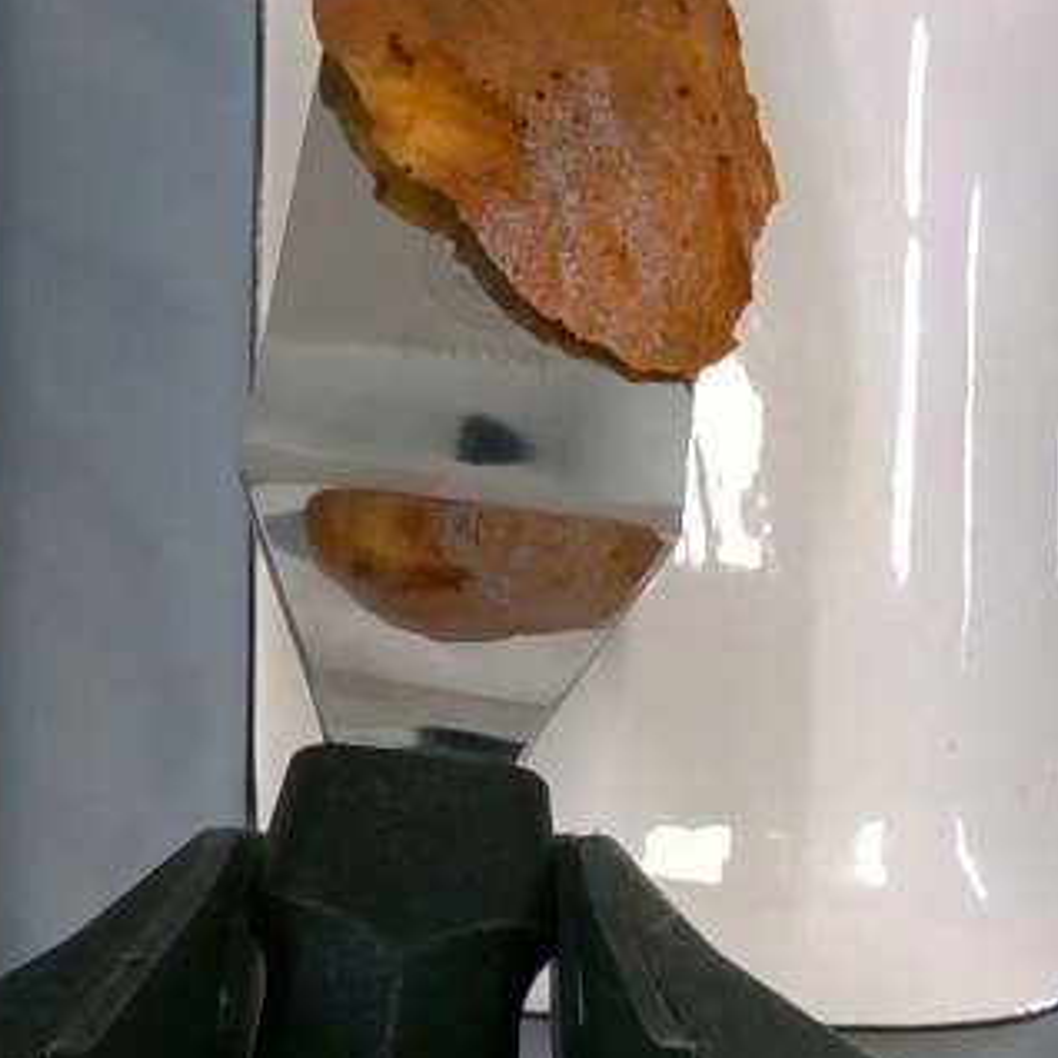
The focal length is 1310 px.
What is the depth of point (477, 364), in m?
0.170
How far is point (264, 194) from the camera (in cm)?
24.3
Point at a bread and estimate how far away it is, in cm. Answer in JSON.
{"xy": [537, 81], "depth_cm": 17.4}
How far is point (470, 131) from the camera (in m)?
0.173
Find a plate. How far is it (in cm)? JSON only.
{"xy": [853, 723], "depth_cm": 23.4}
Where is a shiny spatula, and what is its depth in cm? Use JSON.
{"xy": [464, 487], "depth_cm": 16.6}
